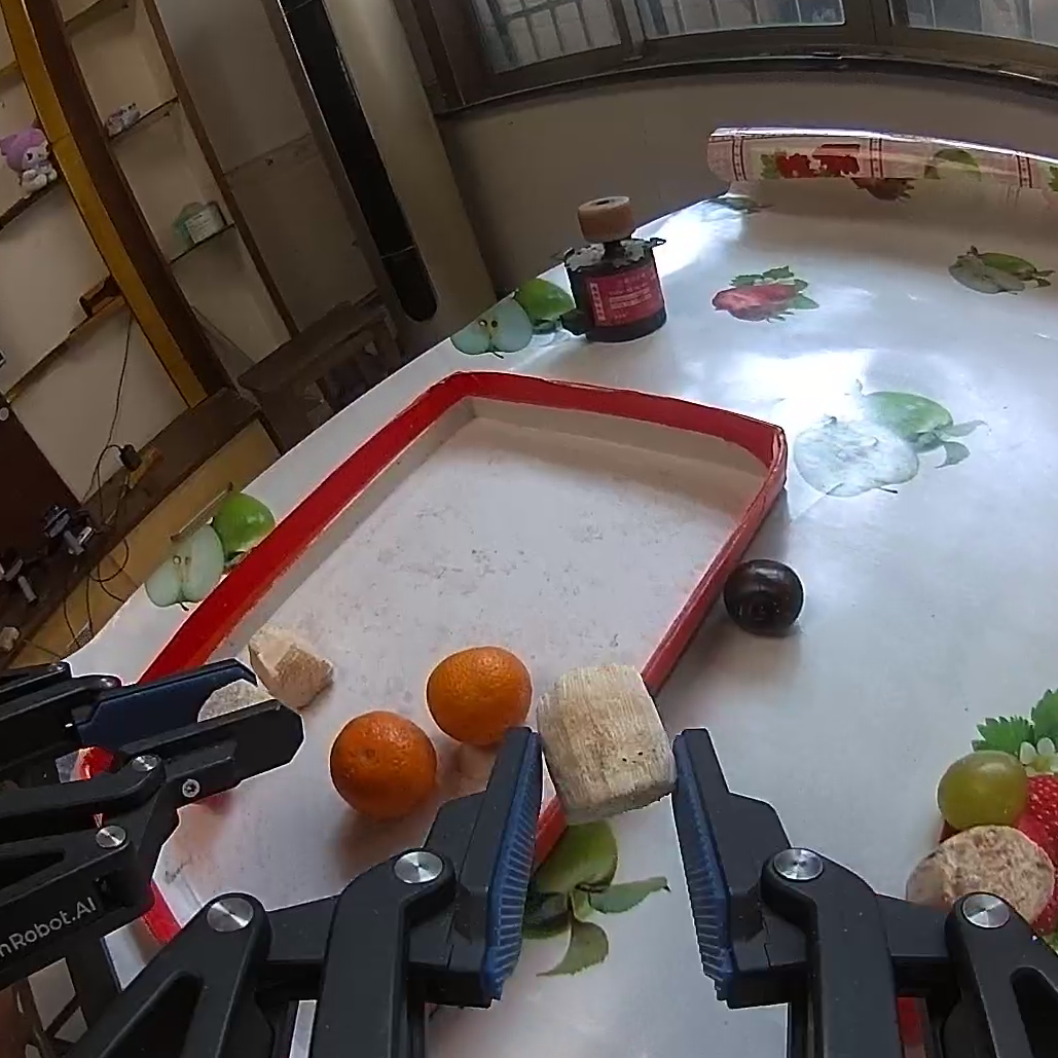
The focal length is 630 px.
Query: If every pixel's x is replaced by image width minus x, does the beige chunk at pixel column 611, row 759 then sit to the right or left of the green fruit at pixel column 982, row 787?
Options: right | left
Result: right
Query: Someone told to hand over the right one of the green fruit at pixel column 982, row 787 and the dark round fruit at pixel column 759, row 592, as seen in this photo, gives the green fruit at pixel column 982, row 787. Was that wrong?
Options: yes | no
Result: no
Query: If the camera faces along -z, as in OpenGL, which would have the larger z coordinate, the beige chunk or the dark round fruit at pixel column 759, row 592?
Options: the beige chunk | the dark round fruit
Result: the beige chunk
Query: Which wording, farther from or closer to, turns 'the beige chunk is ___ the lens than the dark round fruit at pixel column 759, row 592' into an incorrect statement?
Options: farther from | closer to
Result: farther from
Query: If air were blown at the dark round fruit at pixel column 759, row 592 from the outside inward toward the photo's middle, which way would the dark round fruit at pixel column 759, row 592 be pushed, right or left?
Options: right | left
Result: left
